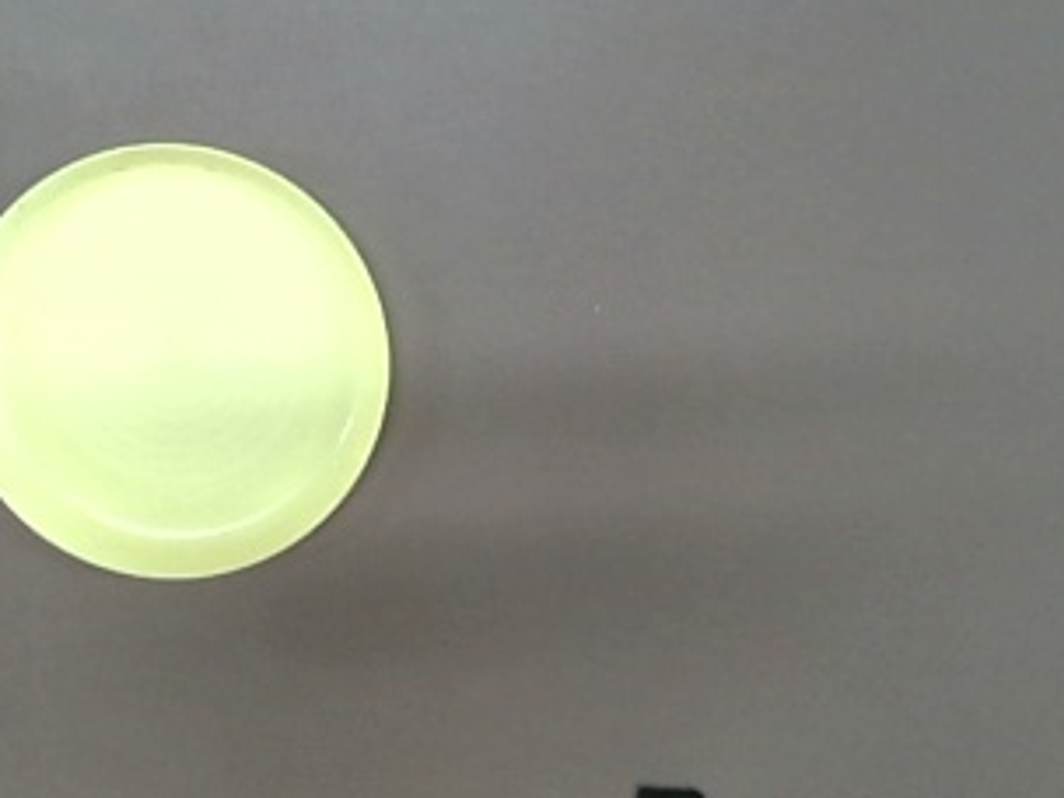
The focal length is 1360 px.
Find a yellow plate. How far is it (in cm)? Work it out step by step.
Location: (166, 358)
Edges: (14, 206), (323, 515)
Size in pixels = √((323 - 14)² + (515 - 206)²) = 437 px
Actual size ≈ 18.6 cm
Depth = focal length × actual size / size in pixels = 1360 × 18.6 / 437 = 57.9 cm
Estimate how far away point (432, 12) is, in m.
0.565
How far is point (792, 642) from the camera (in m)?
0.591
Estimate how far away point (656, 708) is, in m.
0.596
